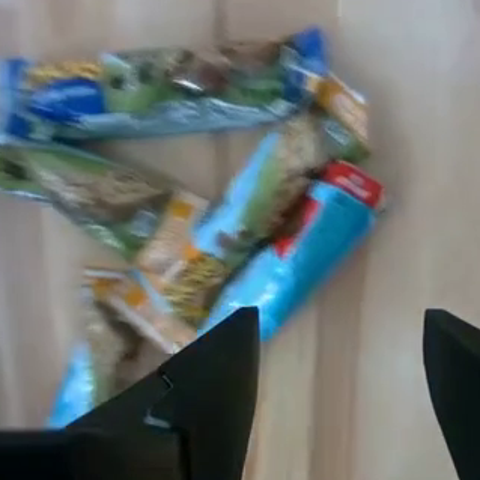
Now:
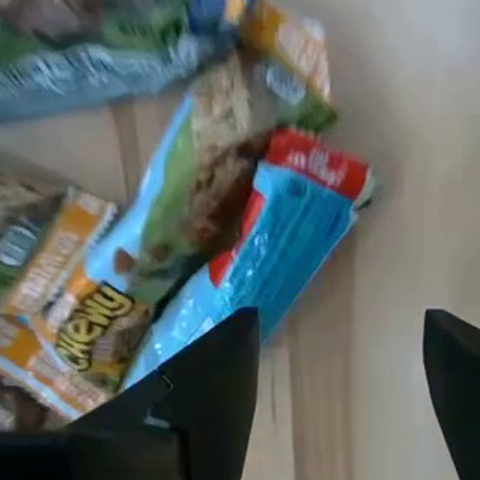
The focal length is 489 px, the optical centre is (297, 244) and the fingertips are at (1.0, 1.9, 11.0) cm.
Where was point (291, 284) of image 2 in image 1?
[327, 262]
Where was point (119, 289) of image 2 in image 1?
[218, 258]
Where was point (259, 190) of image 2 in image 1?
[316, 199]
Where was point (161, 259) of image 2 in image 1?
[246, 240]
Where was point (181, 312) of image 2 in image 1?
[249, 277]
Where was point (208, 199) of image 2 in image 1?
[283, 202]
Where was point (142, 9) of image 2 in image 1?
[252, 79]
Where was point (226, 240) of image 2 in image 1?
[288, 229]
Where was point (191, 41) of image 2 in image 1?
[283, 102]
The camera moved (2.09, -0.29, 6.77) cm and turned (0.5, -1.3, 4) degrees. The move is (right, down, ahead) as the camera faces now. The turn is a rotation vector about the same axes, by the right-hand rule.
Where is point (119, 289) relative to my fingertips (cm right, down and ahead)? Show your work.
Match in image 1: (218, 258)
Lens distortion: small
Corrected for the turn = (218, 258) rotated by (-0.5, 1.3, -4) degrees = (231, 267)
Parallax in x = 231 - 119 = 112 px
Pixels from centre = 231 - 297 = -66 px
Depth = (focal length * move right - pixels from centre * move ahead) / parallax = (489 * 2.09 - (-66) * 6.77) / 112 = (1022.01 - (-446.82)) / 112 = 1468.83 / 112 = 13.1 cm
Right of the camera = (x - centre x) * depth / focal length = (119 - 297) * 13.1 / 489 = -4.8 cm
Down from the camera = (y - centre y) * depth / focal length = (289 - 244) * 13.1 / 489 = 1.2 cm
Offset = (right, down, depth) - fingertips = (-4.8, 1.2, 13.1) - (1.0, 1.9, 11.0) = (-5.8, -0.7, 2.1) cm
Between the fingers? no
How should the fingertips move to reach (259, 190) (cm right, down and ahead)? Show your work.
Match in image 1: (316, 199)
Lens distortion: small
Corrected for the turn = (316, 199) rotated by (-0.5, 1.3, -4) degrees = (324, 202)
Parallax in x = 324 - 259 = 65 px
Pixels from centre = 324 - 297 = 27 px
Depth = (focal length * move right - pixels from centre * move ahead) / parallax = (489 * 2.09 - 27 * 6.77) / 65 = (1022.01 - 182.79) / 65 = 839.22 / 65 = 12.9 cm
Right of the camera = (x - centre x) * depth / focal length = (259 - 297) * 12.9 / 489 = -1.0 cm
Down from the camera = (y - centre y) * depth / focal length = (190 - 244) * 12.9 / 489 = -1.4 cm
Offset = (right, down, depth) - fingertips = (-1.0, -1.4, 12.9) - (1.0, 1.9, 11.0) = (-2.0, -3.3, 1.9) cm
Between the fingers? no
